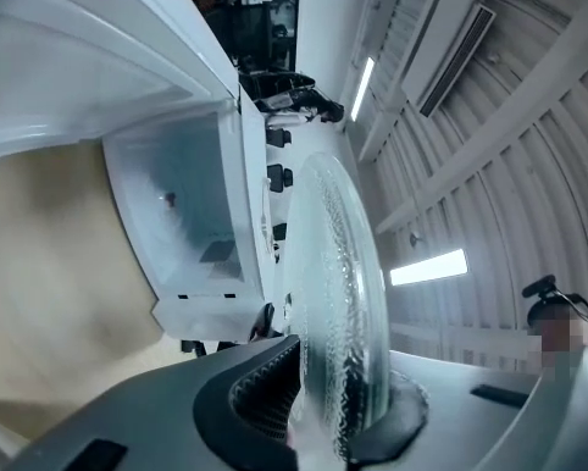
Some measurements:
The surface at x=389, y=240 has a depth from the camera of 321.8 cm.
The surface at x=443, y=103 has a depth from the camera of 165.7 cm.
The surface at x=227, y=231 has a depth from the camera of 53.3 cm.
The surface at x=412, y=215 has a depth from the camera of 244.3 cm.
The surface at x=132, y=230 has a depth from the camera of 27.4 cm.
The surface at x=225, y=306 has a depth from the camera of 34.1 cm.
